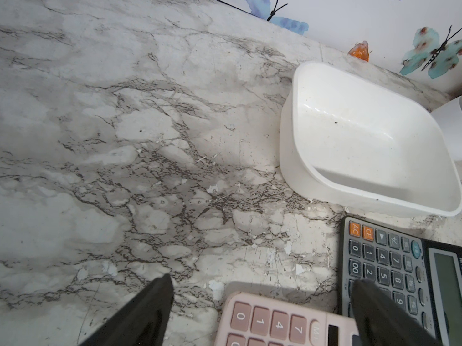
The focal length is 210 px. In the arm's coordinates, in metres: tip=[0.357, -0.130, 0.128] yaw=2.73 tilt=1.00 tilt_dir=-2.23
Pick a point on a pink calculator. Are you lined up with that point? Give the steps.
Pink calculator: pixel (263, 325)
Going straight down, the gripper lands at: (215, 287)
Offset right in the image ≈ 0.042 m
Offset up in the image ≈ -0.027 m
Image right, in the arm's axes = (cos(yaw), sin(yaw)) = (cos(2.73), sin(2.73)) = (-0.916, 0.400)
Image up, in the arm's axes = (-sin(yaw), cos(yaw)) = (-0.400, -0.916)
Move = offset right * image right + offset up * image up = 0.042 * (-0.916, 0.400) + (-0.027) * (-0.400, -0.916) = (-0.028, 0.042) m
Target = tip + move = (0.357, -0.130) + (-0.028, 0.042) = (0.329, -0.088) m
Length of the move = sqrt((-0.028)^2 + 0.042^2) = 0.050 m
Lined up (within 0.02 m)? 0.050 >= 0.02, so no
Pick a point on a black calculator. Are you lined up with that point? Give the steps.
Black calculator: pixel (422, 271)
Going straight down, the gripper lands at: (215, 287)
Offset right in the image ≈ 0.242 m
Offset up in the image ≈ 0.014 m
Image right, in the arm's axes = (cos(yaw), sin(yaw)) = (cos(2.73), sin(2.73)) = (-0.916, 0.400)
Image up, in the arm's axes = (-sin(yaw), cos(yaw)) = (-0.400, -0.916)
Move = offset right * image right + offset up * image up = 0.242 * (-0.916, 0.400) + 0.014 * (-0.400, -0.916) = (-0.227, 0.084) m
Target = tip + move = (0.357, -0.130) + (-0.227, 0.084) = (0.130, -0.046) m
Length of the move = sqrt((-0.227)^2 + 0.084^2) = 0.242 m
Lined up (within 0.02 m)? 0.242 >= 0.02, so no
